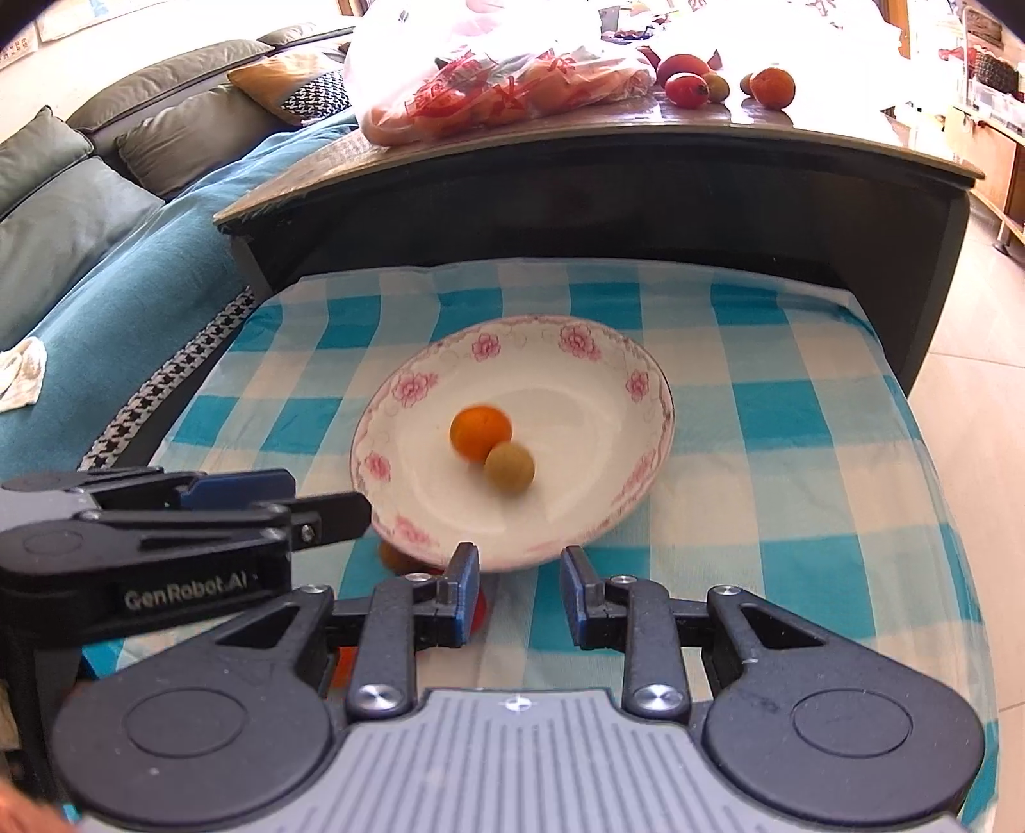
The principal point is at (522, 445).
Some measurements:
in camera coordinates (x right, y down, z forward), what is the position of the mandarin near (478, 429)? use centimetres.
-2.0, -0.9, 25.8
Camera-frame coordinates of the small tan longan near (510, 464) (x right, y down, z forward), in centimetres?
-0.3, 0.9, 24.6
